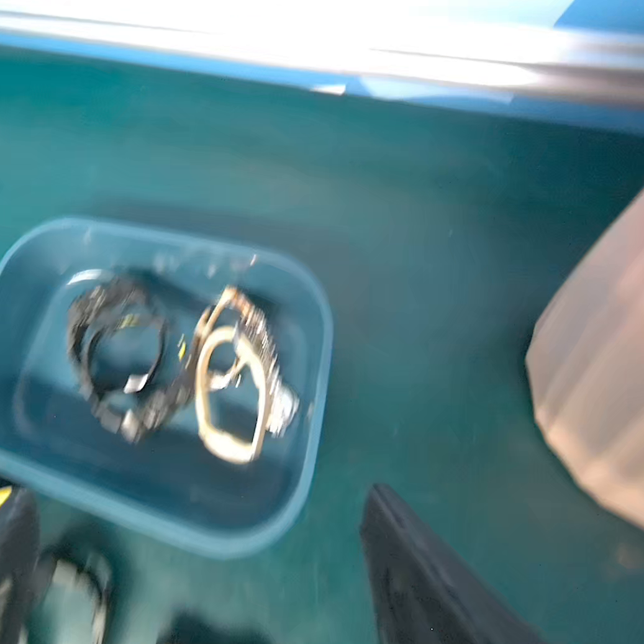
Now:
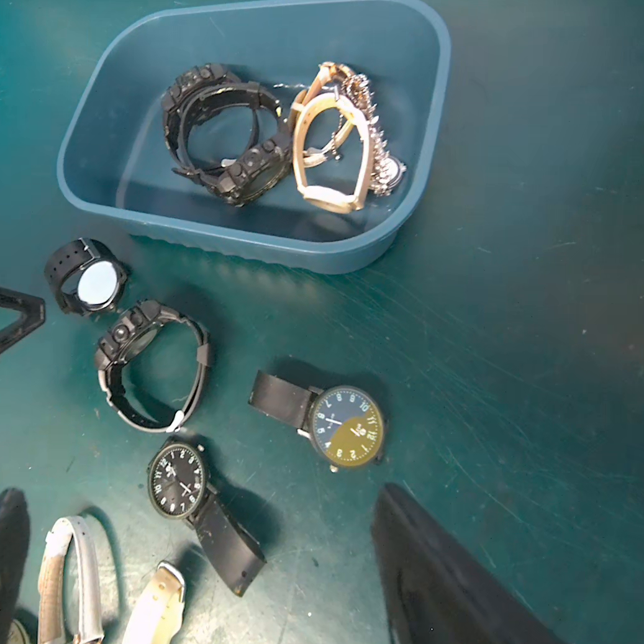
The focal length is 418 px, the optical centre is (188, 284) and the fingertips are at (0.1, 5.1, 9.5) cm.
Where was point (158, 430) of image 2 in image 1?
out of view
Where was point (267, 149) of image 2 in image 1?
[171, 395]
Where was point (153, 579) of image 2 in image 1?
out of view
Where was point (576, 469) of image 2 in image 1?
out of view
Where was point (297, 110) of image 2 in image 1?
[201, 337]
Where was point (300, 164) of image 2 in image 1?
[202, 401]
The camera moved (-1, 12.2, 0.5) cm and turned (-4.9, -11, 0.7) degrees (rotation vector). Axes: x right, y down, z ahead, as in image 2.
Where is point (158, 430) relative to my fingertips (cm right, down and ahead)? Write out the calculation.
In image 1: out of view, so can't triangulate
Depth by eye ≈ 26.2 cm
Right of the camera ≈ -1.8 cm
Down from the camera ≈ 8.5 cm
Offset = (right, down, depth) - fingertips = (-1.8, 8.5, 26.2) - (0.1, 5.1, 9.5) = (-1.9, 3.4, 16.7) cm
Between the fingers? no
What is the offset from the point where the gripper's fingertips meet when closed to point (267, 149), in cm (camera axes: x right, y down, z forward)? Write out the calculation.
In image 1: (171, 395)
Lens distortion: small, but non-square pixels can throw off triangulation
Depth by eye ≈ 27.4 cm
Right of the camera ≈ 5.2 cm
Down from the camera ≈ -8.2 cm
Offset = (right, down, depth) - fingertips = (5.2, -8.2, 27.4) - (0.1, 5.1, 9.5) = (5.1, -13.3, 17.9) cm
Between the fingers? no
